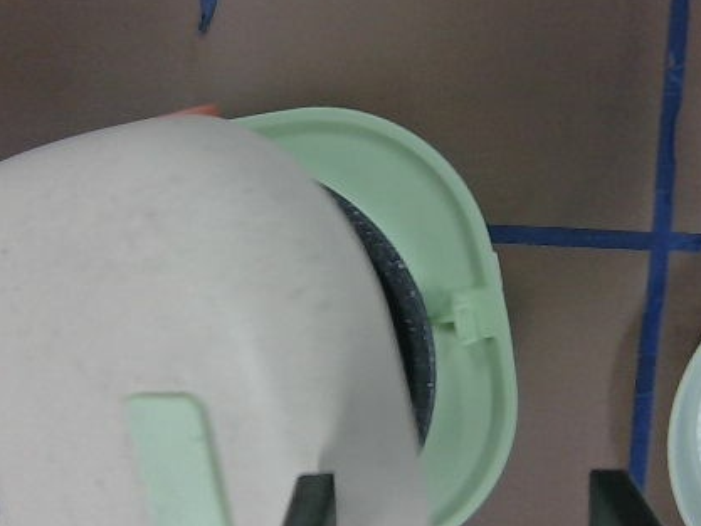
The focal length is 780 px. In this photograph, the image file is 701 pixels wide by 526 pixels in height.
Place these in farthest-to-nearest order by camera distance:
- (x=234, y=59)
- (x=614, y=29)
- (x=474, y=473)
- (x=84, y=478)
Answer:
(x=234, y=59)
(x=614, y=29)
(x=474, y=473)
(x=84, y=478)

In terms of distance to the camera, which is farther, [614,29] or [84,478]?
[614,29]

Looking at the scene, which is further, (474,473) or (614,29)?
(614,29)

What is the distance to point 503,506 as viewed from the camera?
0.440m

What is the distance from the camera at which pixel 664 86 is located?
1.283ft

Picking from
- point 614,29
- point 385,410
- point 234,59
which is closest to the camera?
point 385,410

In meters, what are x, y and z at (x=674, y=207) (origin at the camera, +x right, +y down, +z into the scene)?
(0.171, -0.029, 0.401)

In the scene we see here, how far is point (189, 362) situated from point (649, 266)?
1.004 ft

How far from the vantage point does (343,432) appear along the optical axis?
6.51 inches

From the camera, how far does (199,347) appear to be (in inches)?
6.68

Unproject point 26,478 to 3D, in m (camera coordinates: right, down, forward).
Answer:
(-0.083, 0.055, 0.208)

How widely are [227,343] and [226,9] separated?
0.954 ft

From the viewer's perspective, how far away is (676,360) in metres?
0.414

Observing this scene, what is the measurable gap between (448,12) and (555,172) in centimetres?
10.1

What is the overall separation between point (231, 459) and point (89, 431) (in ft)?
0.131

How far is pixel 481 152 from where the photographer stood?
408 mm

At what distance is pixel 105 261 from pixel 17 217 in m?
0.032

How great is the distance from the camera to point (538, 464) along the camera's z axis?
0.433m

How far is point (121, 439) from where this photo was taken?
18.5 cm

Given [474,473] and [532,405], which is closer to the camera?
[474,473]

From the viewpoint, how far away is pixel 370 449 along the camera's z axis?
6.61 inches

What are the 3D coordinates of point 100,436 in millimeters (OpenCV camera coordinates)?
(-58, 40, 189)

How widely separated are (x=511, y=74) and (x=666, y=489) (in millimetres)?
243
